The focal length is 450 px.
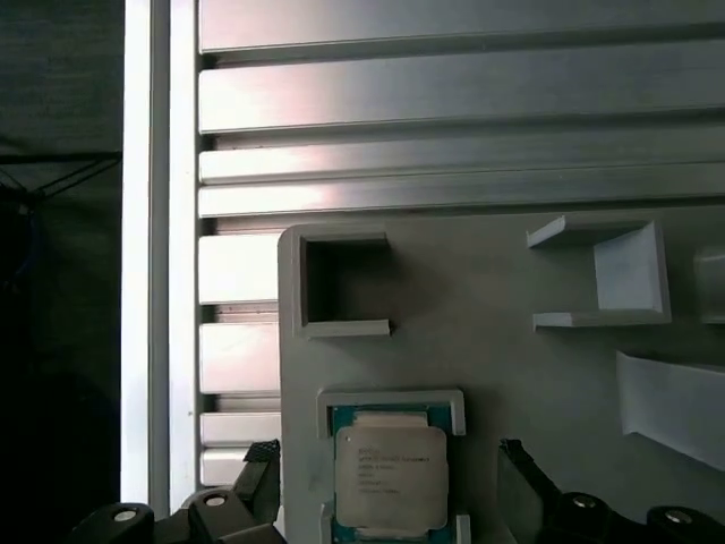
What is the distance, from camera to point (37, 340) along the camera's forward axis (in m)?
1.072

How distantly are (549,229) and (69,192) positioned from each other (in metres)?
1.244

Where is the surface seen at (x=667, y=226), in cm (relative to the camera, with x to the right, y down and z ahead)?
(13.1, -2.1, 18.9)

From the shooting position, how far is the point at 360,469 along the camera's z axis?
172 millimetres

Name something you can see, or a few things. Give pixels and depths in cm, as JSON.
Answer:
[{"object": "cpu", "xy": [389, 476], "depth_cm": 17.1}]

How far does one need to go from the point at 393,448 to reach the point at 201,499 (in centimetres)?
8.5

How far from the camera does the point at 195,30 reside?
215mm

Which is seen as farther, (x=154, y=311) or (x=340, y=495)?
(x=154, y=311)

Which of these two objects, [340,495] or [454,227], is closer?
[340,495]

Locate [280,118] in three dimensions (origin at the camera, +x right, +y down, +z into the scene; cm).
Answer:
(-3.7, -7.4, 20.9)

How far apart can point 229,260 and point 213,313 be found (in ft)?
0.085

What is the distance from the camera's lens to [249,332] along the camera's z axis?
20.1 centimetres

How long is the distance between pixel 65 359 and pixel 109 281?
8.38 inches

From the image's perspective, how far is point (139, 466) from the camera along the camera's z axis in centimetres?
19.9

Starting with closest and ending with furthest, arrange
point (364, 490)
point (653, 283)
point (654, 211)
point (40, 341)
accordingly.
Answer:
point (653, 283) → point (364, 490) → point (654, 211) → point (40, 341)

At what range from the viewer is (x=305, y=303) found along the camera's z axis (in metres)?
0.156

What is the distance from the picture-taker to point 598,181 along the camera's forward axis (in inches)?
7.77

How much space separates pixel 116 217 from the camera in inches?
43.05
